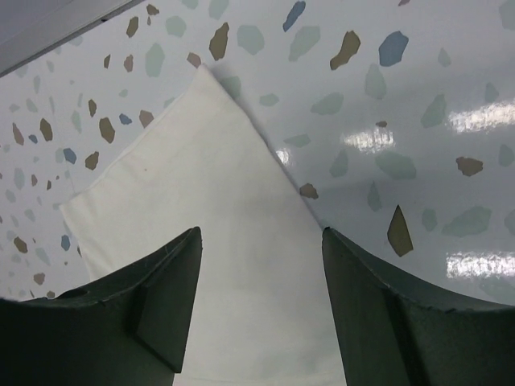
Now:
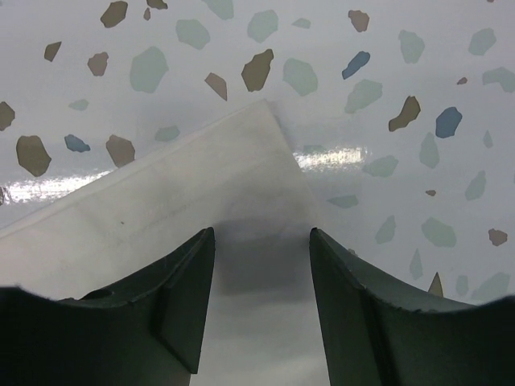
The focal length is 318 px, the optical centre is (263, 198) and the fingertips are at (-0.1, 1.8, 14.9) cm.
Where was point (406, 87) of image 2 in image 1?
[343, 23]
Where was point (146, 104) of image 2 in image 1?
[156, 85]
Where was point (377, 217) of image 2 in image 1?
[330, 153]
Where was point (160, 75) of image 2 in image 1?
[161, 62]
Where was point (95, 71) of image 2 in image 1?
[128, 68]
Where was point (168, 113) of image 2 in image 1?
[168, 89]
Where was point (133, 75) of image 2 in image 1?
[147, 66]
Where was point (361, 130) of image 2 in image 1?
[305, 74]
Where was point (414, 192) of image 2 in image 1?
[363, 125]
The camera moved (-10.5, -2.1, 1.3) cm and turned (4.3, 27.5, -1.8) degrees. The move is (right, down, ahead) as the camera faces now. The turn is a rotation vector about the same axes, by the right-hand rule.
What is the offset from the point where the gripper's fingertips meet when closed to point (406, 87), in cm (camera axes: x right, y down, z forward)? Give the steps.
In image 1: (343, 23)
Lens distortion: small
With the camera's turn undone = (343, 23) rotated by (-4.3, -27.5, 1.8) degrees = (192, 54)
Disparity in x = 192 - 406 = -214 px
Pixels from centre = 192 - 263 = -71 px
Depth = (focal length * move right - pixels from centre * move ahead) / disparity = (318 * (-10.5) - (-71) * 1.3) / (-214) = (-3339 - (-92.3)) / (-214) = -3246.7 / (-214) = 15.2 cm
Right of the camera = (x - centre x) * depth / focal length = (406 - 263) * 15.2 / 318 = 6.8 cm
Down from the camera = (y - centre y) * depth / focal length = (87 - 198) * 15.2 / 318 = -5.3 cm
From the fingertips = (right, down, depth) - fingertips = (6.8, -5.3, 15.2) - (-0.1, 1.8, 14.9) = (6.9, -7.1, 0.3) cm
Between the fingers? no
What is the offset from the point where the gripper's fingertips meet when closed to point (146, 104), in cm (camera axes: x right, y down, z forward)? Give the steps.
In image 1: (156, 85)
Lens distortion: small
With the camera's turn undone = (156, 85) rotated by (-4.3, -27.5, 1.8) degrees = (-54, 70)
Disparity in x = -54 - 146 = -200 px
Pixels from centre = -54 - 263 = -317 px
Depth = (focal length * move right - pixels from centre * move ahead) / disparity = (318 * (-10.5) - (-317) * 1.3) / (-200) = (-3339 - (-412.1)) / (-200) = -2926.9 / (-200) = 14.6 cm
Right of the camera = (x - centre x) * depth / focal length = (146 - 263) * 14.6 / 318 = -5.4 cm
Down from the camera = (y - centre y) * depth / focal length = (104 - 198) * 14.6 / 318 = -4.3 cm
From the fingertips = (right, down, depth) - fingertips = (-5.4, -4.3, 14.6) - (-0.1, 1.8, 14.9) = (-5.3, -6.1, -0.3) cm
Between the fingers? no
